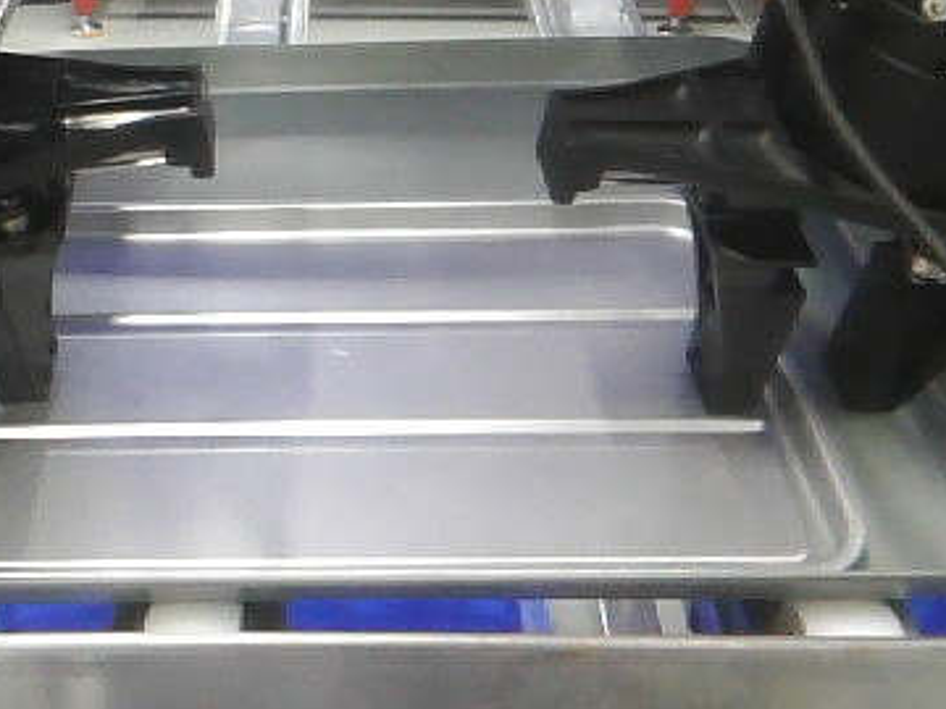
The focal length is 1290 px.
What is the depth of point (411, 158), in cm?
45.3
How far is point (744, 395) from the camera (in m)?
0.339
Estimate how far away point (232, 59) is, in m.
0.498
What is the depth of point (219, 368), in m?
0.361
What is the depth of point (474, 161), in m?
0.451
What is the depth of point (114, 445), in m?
0.338
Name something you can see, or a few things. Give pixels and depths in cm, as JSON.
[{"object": "silver metal tray", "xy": [227, 387], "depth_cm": 35.6}]
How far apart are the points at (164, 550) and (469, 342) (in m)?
0.108
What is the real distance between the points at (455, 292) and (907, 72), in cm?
15.9
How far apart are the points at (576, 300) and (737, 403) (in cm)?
6.0
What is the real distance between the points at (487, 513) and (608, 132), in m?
0.099
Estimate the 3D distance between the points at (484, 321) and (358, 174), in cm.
9.0
